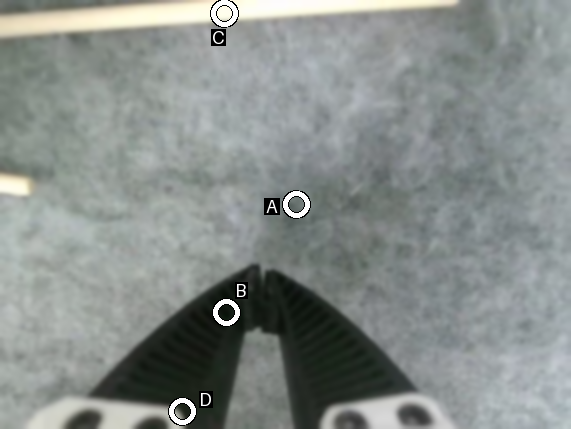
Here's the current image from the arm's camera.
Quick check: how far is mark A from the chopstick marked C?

approximately 5.8 centimeters

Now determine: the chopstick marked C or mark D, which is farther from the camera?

the chopstick marked C

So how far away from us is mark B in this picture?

approximately 10.6 centimeters

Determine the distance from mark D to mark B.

approximately 3.2 centimeters

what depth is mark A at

approximately 12.7 centimeters

